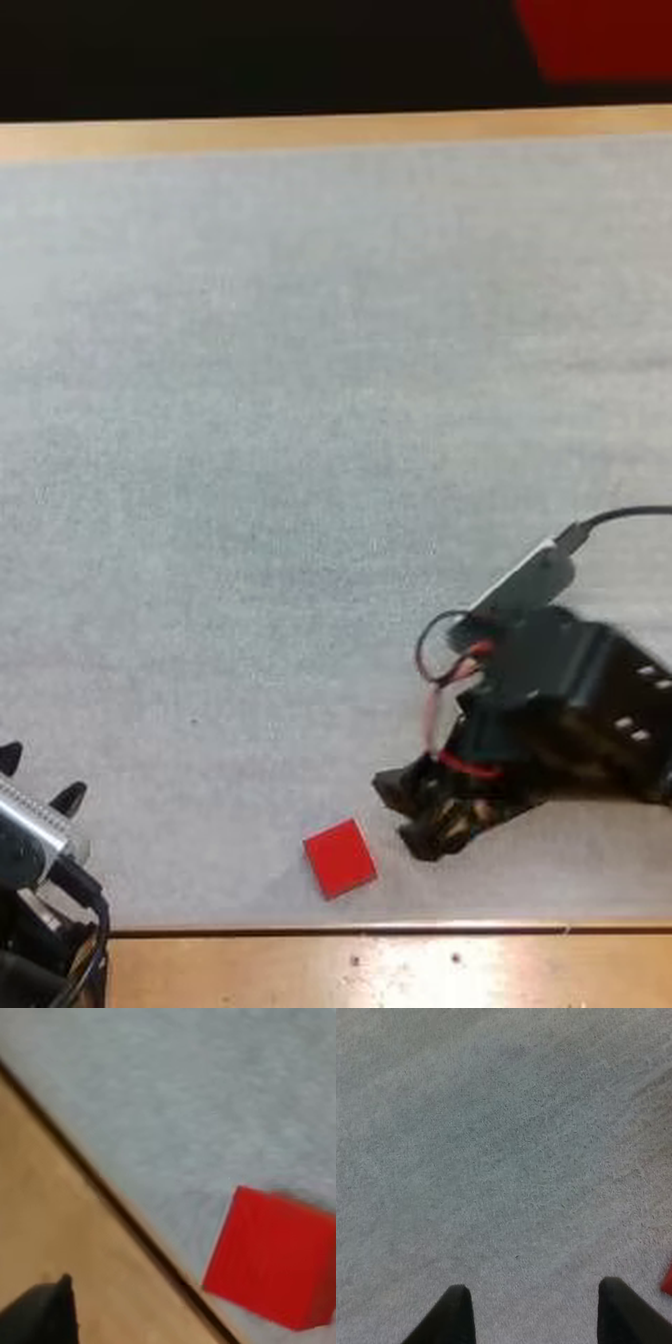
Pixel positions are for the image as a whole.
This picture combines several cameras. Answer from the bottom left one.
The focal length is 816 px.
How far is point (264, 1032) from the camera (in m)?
0.349
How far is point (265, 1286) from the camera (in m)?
0.287
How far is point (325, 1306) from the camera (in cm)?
30.1
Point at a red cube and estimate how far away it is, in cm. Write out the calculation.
Pixel: (284, 1257)
Edges: (260, 1316), (303, 1202)
Size in the image = sqrt((303 - 260)^2 + (1316 - 1202)^2) = 122 px
Real size: about 4.2 cm
Depth = focal length * real size / size in the image = 816 * 4.2 / 122 = 28.1 cm
